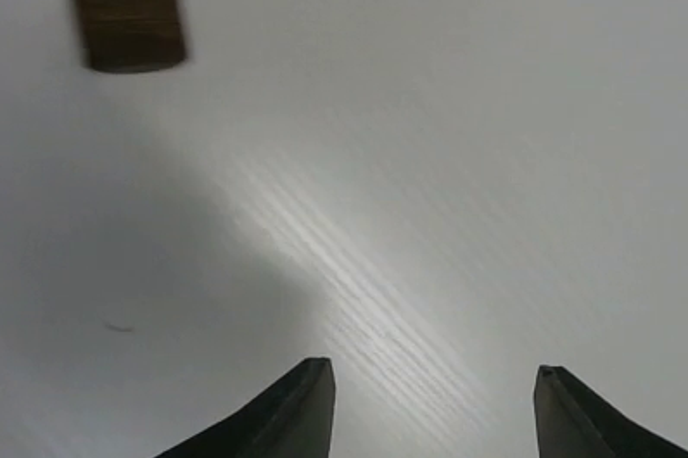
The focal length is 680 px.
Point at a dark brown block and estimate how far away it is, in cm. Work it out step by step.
Pixel: (130, 26)
Edge pixels: (78, 27), (180, 22)
Span in the image = √((180 - 78)² + (27 - 22)²) = 102 px
True span ≈ 3.3 cm
Depth = focal length · true span / span in the image = 680 · 3.3 / 102 = 22.0 cm
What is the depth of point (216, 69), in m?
0.261
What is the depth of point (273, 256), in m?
0.274
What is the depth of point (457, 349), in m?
0.302
